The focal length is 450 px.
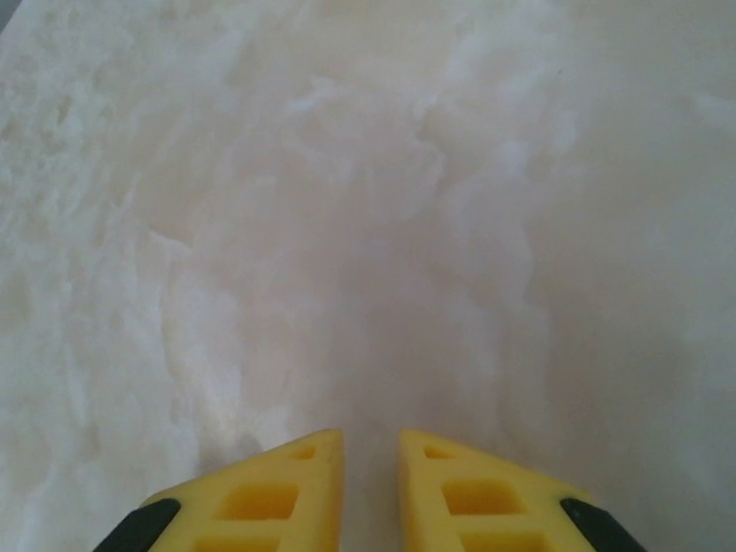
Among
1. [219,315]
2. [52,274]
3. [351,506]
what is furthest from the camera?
[52,274]

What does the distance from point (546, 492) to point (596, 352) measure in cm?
3.1

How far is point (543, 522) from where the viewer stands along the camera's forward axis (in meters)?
0.059

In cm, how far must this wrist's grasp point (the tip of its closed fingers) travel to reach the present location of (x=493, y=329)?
3.6

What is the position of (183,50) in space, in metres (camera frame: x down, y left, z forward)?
(-0.087, 0.070, 0.169)

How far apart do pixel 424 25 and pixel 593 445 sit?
0.356 feet

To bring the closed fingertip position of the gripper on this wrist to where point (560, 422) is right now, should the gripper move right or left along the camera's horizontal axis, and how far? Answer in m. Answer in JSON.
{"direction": "right", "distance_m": 0.035}

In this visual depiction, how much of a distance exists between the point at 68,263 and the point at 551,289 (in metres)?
0.171

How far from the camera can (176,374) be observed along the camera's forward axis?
0.432 feet

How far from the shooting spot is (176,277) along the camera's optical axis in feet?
0.462

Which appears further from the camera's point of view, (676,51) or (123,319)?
(123,319)

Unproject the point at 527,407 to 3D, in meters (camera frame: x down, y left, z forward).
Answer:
(0.025, -0.031, 0.088)

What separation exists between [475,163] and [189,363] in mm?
96

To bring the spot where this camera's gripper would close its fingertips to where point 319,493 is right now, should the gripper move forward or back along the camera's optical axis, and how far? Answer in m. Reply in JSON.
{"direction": "back", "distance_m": 0.028}

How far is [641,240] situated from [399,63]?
7.6cm

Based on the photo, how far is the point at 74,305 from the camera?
0.162 metres

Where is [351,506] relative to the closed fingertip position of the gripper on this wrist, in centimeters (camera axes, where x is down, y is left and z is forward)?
(1.4, 0.4, 0.5)

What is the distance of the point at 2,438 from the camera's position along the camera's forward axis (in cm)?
16.3

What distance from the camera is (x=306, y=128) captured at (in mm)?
131

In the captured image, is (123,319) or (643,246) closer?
(643,246)

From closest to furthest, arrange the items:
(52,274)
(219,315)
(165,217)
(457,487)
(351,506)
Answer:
(457,487), (351,506), (219,315), (165,217), (52,274)

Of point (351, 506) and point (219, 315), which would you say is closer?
point (351, 506)

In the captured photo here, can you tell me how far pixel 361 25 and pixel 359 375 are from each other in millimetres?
99

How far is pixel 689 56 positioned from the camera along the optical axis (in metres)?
0.089

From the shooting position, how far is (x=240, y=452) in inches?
4.53

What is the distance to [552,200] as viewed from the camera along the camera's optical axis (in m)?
0.094

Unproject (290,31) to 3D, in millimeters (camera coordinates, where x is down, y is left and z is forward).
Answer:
(-80, 25, 144)
